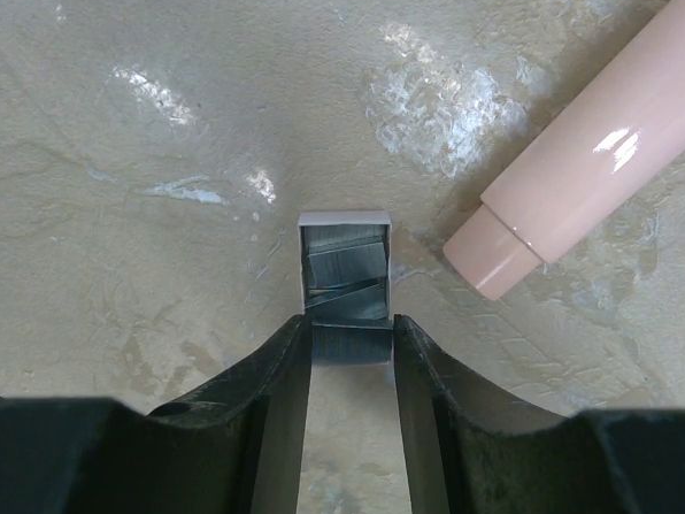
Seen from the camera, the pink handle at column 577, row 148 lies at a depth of 12.4 centimeters.
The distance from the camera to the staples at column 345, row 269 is 15.4 centimeters.
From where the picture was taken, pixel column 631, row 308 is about 16.8 centimeters away.
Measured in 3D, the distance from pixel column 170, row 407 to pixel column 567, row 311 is 14.8 centimeters.
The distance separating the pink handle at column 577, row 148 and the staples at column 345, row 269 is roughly 7.9 centimeters.
